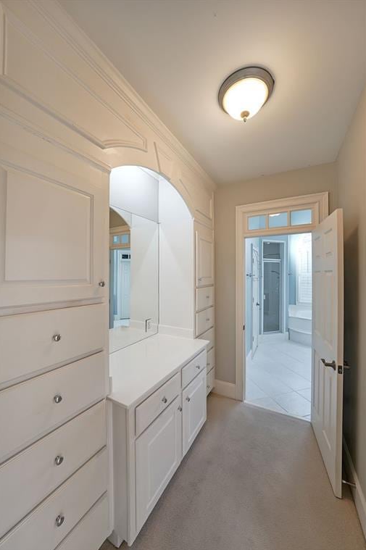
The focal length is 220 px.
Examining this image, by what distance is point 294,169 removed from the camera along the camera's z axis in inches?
93.8

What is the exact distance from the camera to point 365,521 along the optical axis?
1.23m

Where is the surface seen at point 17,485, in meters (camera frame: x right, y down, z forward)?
(-0.59, 0.75, 0.76)

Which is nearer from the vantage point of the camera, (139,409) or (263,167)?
(139,409)

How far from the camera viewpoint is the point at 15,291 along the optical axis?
0.76m

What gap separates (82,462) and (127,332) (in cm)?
107

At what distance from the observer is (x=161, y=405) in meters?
1.35

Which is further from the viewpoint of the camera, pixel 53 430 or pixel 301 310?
pixel 301 310

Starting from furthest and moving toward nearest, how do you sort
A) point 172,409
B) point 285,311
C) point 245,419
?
point 285,311 → point 245,419 → point 172,409

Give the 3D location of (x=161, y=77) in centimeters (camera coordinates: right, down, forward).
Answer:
(-13, -117, 128)

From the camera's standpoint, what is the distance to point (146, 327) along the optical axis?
7.31 ft

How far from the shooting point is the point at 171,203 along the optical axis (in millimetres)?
2316

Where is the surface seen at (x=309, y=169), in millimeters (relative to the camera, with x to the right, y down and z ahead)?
(1360, -1126, 2317)

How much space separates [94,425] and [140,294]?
1.23 m

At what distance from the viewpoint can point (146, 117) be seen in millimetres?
1473

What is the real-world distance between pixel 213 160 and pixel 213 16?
123 centimetres

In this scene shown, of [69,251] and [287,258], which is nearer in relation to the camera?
[69,251]

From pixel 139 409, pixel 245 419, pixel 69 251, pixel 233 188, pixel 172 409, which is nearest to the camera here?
pixel 69 251

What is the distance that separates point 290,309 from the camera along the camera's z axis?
589 centimetres

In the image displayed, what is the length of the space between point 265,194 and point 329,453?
8.06 feet

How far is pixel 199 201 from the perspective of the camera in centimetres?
237

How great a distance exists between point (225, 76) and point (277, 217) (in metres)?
1.56

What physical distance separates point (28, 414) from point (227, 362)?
230cm
